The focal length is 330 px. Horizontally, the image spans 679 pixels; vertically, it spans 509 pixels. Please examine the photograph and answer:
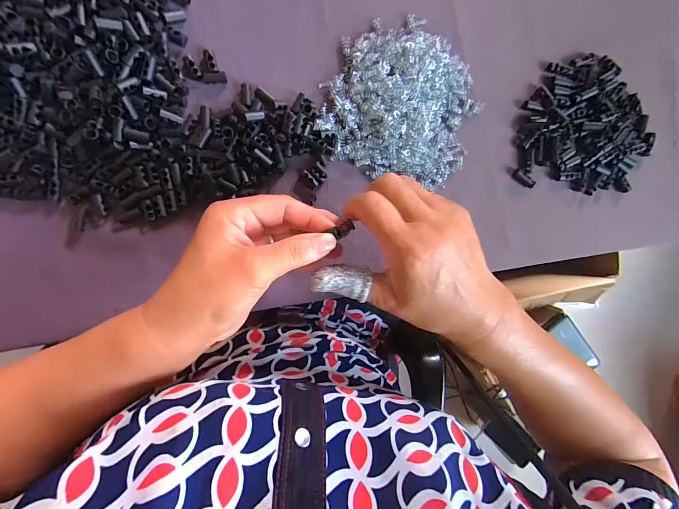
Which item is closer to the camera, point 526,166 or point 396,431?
point 396,431

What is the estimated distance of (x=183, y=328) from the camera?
193 millimetres

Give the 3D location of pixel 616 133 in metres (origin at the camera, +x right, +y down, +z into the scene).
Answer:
(0.290, -0.127, 0.347)

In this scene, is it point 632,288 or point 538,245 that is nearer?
point 538,245

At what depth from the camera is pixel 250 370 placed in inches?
11.08

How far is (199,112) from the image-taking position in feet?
0.936

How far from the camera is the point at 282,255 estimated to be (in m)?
0.205

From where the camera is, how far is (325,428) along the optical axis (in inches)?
8.40

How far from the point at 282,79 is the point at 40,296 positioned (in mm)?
280

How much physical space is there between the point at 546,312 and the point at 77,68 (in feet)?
2.963

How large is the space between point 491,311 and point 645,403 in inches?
57.69

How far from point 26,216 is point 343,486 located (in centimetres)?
31.8

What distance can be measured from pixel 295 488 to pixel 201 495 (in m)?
0.048

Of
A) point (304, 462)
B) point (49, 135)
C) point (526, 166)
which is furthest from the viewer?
point (526, 166)

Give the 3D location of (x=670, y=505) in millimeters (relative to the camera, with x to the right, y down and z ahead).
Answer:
(226, 172, 227)

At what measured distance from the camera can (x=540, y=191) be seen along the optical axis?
347 millimetres

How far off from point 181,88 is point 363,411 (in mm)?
295

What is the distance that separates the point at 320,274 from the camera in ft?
0.748

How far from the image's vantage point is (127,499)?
0.163 m

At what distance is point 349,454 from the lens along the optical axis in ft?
0.680

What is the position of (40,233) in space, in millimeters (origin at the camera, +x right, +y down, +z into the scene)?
(-249, -18, 276)

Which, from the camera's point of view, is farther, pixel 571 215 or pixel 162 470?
pixel 571 215

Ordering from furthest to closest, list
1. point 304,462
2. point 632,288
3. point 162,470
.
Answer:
point 632,288 > point 304,462 > point 162,470
